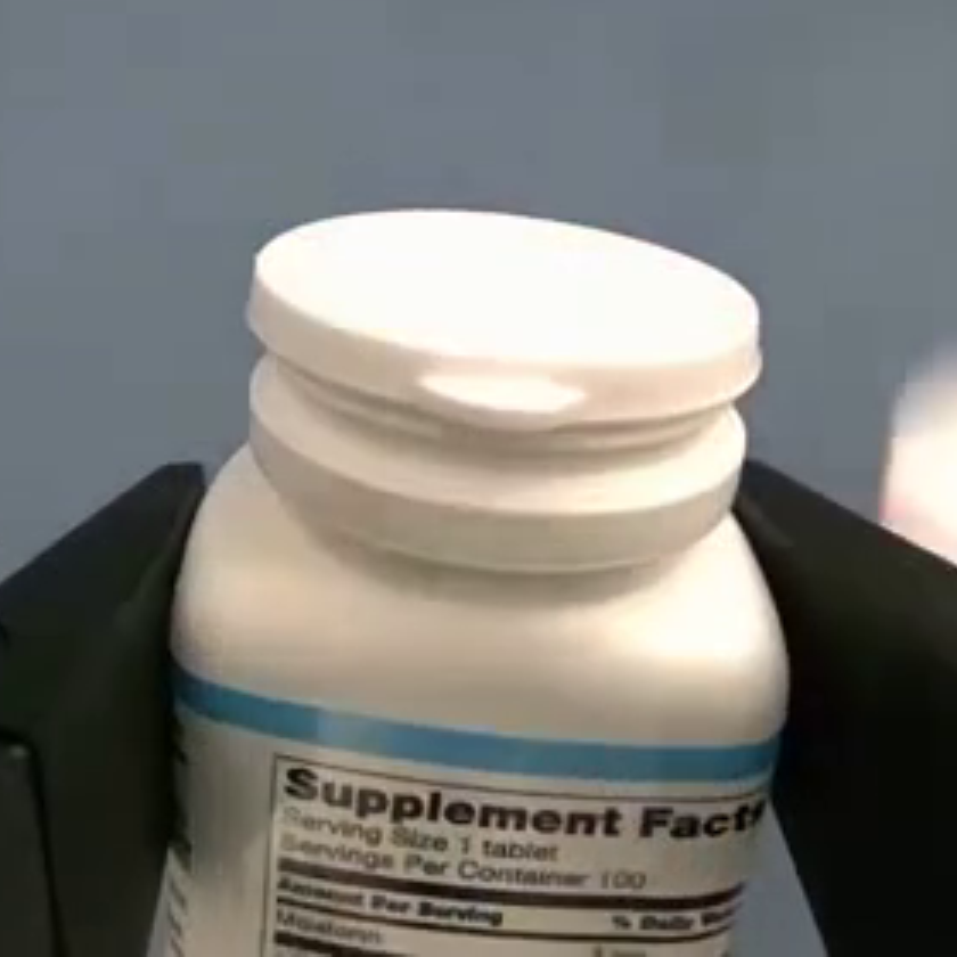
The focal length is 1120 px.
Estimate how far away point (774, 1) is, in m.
0.256
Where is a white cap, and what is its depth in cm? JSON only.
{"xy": [510, 322], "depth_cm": 8.3}
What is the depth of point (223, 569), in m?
0.084
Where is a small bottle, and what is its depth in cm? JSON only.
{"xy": [480, 668], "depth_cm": 7.9}
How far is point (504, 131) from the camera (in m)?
0.263
